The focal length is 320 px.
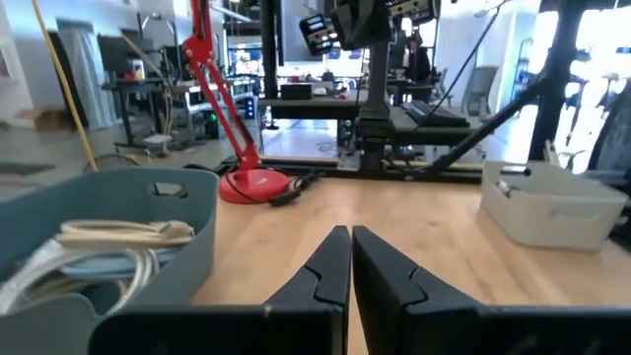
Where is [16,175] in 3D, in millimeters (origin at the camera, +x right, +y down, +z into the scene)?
(-2860, -54, 2994)

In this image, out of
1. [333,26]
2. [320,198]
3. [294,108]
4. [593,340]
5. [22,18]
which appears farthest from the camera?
[22,18]

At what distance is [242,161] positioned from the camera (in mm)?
647

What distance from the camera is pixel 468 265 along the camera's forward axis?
1.391ft

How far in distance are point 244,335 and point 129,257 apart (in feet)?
1.11

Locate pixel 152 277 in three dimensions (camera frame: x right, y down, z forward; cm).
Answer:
(-14.2, 8.3, 27.2)

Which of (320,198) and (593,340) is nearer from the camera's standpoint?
(593,340)

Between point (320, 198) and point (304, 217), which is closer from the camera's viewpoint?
point (304, 217)

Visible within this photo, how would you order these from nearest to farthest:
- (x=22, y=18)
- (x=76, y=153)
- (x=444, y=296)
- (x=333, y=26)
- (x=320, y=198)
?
(x=444, y=296) < (x=333, y=26) < (x=320, y=198) < (x=76, y=153) < (x=22, y=18)

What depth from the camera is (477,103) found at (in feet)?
14.79

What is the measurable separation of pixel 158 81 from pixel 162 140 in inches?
30.72

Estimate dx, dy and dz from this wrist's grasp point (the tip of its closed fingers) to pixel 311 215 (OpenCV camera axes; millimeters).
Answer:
(-23, 43, 462)

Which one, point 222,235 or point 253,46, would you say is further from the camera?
point 253,46

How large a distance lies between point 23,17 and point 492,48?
645.8cm

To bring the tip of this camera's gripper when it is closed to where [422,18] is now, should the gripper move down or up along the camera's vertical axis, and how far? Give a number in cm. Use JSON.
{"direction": "up", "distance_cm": 23.4}

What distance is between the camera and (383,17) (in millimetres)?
407

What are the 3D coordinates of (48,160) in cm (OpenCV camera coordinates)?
(-294.0, -22.4, 344.5)

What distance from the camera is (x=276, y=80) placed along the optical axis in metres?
1.10

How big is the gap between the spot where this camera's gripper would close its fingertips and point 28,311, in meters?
0.19

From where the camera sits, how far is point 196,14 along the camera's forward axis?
19.72 inches

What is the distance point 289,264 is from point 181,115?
4.27m

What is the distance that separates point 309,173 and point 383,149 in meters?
0.19

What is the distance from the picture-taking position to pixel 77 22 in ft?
14.39

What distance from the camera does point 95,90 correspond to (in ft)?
13.99

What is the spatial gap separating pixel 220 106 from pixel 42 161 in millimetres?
3955

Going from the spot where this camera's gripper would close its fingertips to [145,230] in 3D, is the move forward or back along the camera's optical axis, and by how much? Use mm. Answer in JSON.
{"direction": "forward", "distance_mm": 209}

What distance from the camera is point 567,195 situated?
551 millimetres
